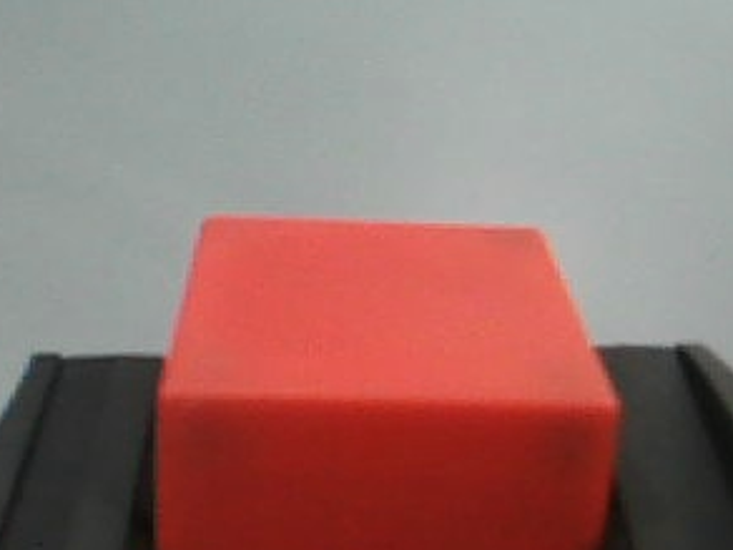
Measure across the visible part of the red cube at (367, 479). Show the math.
Physical span ≈ 3.6 cm
Opposite edges: (159, 479), (611, 479)
Apparent span = 611 - 159 = 452 px
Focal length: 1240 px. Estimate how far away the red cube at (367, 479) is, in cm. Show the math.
Depth = focal length · physical span / apparent span = 1240 · 3.6 / 452 = 9.9 cm
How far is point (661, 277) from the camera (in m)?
1.428
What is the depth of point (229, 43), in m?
1.710
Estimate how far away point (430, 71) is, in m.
1.673
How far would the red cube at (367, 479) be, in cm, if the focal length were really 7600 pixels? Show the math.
Depth = focal length · physical span / apparent span = 7600 · 3.6 / 452 = 60.5 cm
